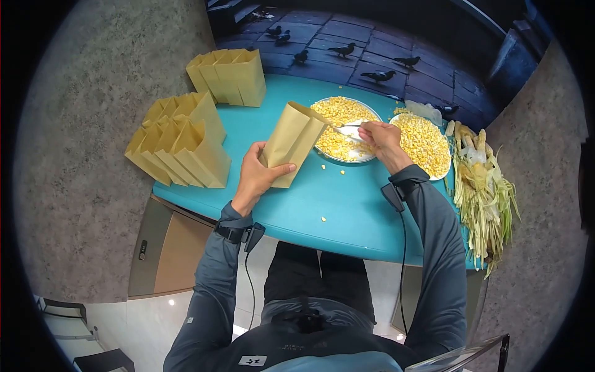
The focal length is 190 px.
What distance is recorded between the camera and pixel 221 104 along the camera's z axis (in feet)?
1.930

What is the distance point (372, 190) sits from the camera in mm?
482

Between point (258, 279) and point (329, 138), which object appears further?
point (258, 279)

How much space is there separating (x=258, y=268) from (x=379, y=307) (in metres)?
0.833

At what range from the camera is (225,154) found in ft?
1.577

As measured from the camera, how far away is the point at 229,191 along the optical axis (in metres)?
0.477

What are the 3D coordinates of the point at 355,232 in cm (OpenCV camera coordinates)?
(12.5, 11.1, 43.9)

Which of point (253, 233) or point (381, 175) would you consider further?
point (381, 175)

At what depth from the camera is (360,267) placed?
63.2 cm

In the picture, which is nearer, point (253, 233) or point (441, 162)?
point (253, 233)

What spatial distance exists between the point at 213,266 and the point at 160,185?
1.115 feet

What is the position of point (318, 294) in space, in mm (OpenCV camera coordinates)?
(44, 318, 500)

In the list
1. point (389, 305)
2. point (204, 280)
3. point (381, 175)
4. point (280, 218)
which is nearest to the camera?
point (204, 280)

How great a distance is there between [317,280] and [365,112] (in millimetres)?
559

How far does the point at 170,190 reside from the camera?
0.484m

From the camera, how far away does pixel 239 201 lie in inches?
14.28

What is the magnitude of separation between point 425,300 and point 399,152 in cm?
31.0

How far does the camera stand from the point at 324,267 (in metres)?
0.665

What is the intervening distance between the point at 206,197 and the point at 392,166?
0.485 metres

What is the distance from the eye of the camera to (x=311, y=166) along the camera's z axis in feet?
1.655

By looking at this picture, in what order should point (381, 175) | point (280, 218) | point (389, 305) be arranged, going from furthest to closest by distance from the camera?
point (389, 305), point (381, 175), point (280, 218)

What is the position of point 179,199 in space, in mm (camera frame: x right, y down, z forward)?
(-378, 41, 489)

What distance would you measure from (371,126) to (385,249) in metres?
0.308
